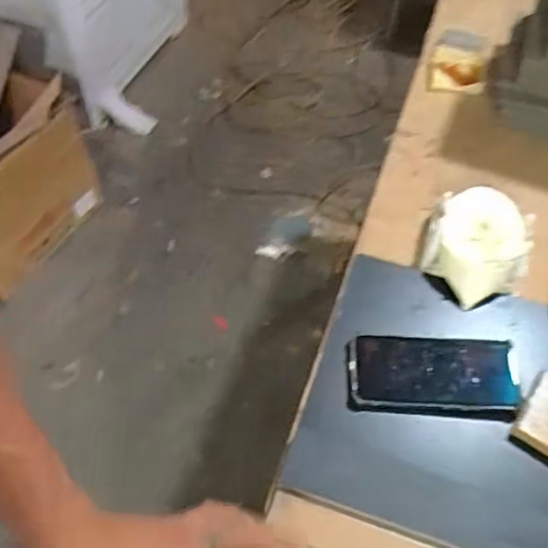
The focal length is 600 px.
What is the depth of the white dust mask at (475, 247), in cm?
68.6
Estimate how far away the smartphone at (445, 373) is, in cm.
60.3
